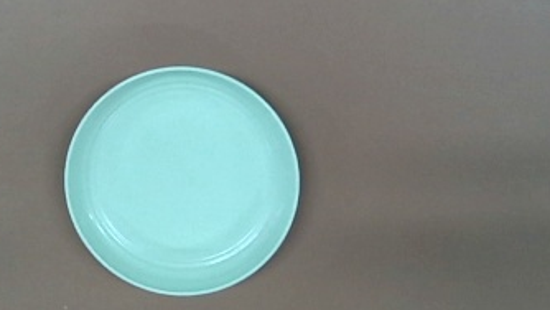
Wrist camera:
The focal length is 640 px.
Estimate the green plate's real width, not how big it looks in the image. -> 20 centimeters
